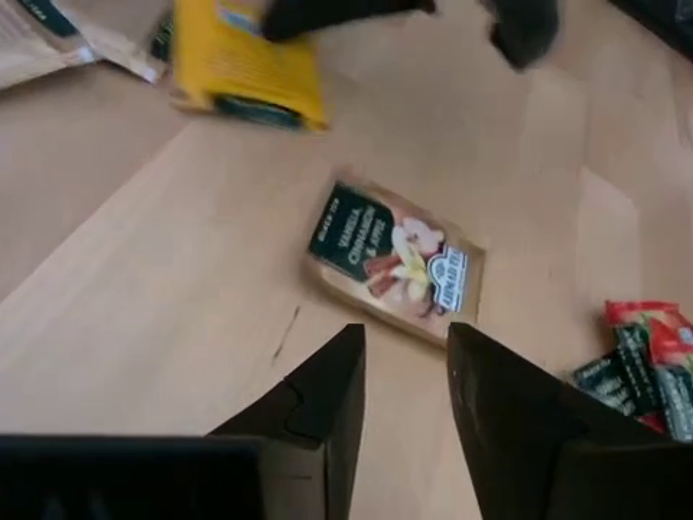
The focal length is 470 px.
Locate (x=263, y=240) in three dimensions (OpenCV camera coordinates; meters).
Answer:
(-0.031, -0.007, 0.174)

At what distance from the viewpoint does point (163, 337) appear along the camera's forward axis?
14.4 centimetres

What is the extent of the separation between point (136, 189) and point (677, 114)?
0.444 meters

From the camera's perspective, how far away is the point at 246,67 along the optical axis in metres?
0.202

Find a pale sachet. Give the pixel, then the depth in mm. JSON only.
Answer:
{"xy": [393, 267], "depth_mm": 190}

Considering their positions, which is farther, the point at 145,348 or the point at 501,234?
the point at 501,234

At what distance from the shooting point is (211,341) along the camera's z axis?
0.488ft

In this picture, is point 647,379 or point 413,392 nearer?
point 413,392

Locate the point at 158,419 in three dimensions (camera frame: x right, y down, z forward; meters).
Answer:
(-0.053, 0.045, 0.132)

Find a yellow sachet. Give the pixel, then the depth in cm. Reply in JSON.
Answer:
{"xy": [243, 65], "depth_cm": 20.2}

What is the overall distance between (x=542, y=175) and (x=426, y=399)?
0.164 m

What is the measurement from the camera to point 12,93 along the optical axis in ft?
0.540

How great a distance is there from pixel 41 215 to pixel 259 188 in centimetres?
7.3

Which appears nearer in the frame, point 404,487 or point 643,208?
point 404,487

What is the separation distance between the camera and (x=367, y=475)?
0.479 feet

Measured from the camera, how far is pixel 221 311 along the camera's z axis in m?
0.155

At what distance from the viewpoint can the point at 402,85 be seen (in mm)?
256

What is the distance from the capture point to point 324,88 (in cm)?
22.9

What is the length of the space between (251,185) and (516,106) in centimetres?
19.4
